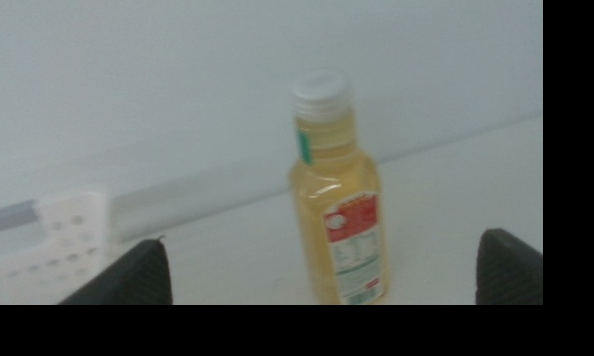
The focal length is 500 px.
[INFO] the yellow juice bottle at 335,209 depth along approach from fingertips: 7.7 inches
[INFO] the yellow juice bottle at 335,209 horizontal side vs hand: right
